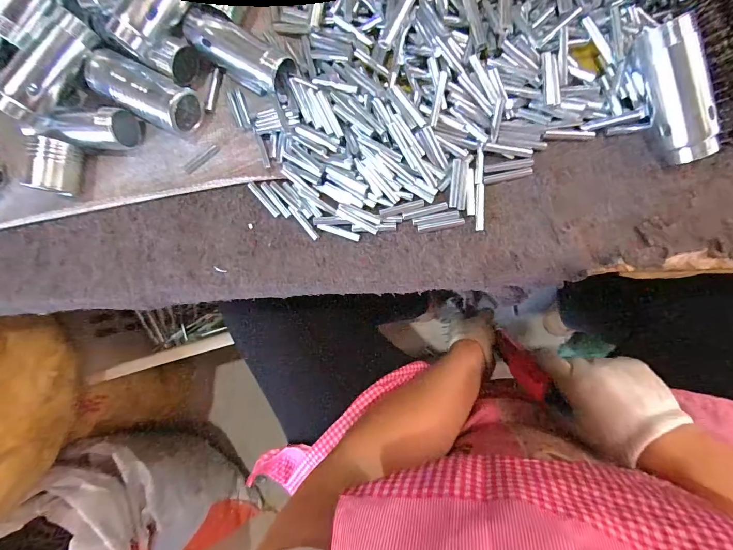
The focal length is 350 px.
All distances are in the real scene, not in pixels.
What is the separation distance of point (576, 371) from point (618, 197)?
0.643 feet

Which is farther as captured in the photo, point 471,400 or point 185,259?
point 471,400

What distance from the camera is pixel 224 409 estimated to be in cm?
90.2

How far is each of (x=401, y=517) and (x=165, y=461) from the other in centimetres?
70.1

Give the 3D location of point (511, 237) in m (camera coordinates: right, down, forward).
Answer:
(0.087, -0.023, 0.209)

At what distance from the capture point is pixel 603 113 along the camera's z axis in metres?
0.200

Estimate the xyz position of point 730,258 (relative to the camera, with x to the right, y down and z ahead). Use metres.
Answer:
(0.202, -0.009, 0.195)

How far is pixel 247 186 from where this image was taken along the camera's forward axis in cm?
22.7

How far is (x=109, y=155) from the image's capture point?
241 millimetres

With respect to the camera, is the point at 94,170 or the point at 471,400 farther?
the point at 471,400

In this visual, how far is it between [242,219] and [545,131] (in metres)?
0.193

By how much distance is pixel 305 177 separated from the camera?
0.722ft

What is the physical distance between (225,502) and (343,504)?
0.767 metres

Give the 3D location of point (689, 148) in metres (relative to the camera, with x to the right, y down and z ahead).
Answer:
(0.170, -0.066, 0.184)

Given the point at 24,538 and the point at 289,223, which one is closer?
the point at 289,223

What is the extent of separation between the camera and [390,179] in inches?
8.32

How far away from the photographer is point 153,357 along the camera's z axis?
1.964 ft

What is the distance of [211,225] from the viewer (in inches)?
9.24

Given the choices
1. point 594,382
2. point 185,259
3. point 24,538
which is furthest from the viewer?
point 24,538

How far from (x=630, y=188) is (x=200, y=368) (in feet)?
2.924

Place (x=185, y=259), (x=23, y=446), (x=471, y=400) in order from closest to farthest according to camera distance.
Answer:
(x=185, y=259) < (x=471, y=400) < (x=23, y=446)

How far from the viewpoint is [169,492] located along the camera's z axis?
2.167 feet

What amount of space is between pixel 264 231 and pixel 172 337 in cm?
57.9
